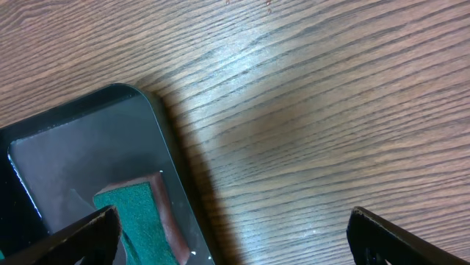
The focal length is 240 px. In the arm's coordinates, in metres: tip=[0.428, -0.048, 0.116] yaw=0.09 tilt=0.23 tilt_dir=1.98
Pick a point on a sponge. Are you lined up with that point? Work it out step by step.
Sponge: at (154, 243)
Going straight down, the gripper lands at: (243, 142)
Gap right in the image ~ -0.076 m
Gap up in the image ~ -0.086 m
Image right, in the arm's axes = (cos(yaw), sin(yaw)) = (cos(0.09), sin(0.09)) = (0.996, 0.090)
Image up, in the arm's axes = (-sin(yaw), cos(yaw)) = (-0.090, 0.996)
Move = gap right * image right + gap up * image up = -0.076 * (0.996, 0.090) + (-0.086) * (-0.090, 0.996) = (-0.068, -0.092) m
Target = tip + move = (0.428, -0.048) + (-0.068, -0.092) = (0.360, -0.140) m
Distance to move = sqrt((-0.068)**2 + (-0.092)**2) = 0.114 m
Lined up (within 0.02 m)? 0.114 >= 0.02, so no
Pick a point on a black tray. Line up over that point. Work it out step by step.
Black tray: at (98, 142)
Going straight down, the gripper lands at: (243, 142)
Gap right in the image ~ -0.137 m
Gap up in the image ~ -0.004 m
Image right, in the arm's axes = (cos(yaw), sin(yaw)) = (cos(0.09), sin(0.09)) = (0.996, 0.090)
Image up, in the arm's axes = (-sin(yaw), cos(yaw)) = (-0.090, 0.996)
Move = gap right * image right + gap up * image up = -0.137 * (0.996, 0.090) + (-0.004) * (-0.090, 0.996) = (-0.136, -0.016) m
Target = tip + move = (0.428, -0.048) + (-0.136, -0.016) = (0.292, -0.064) m
Distance to move = sqrt((-0.136)**2 + (-0.016)**2) = 0.137 m
Lined up before moving (within 0.02 m)? 0.137 >= 0.02, so no
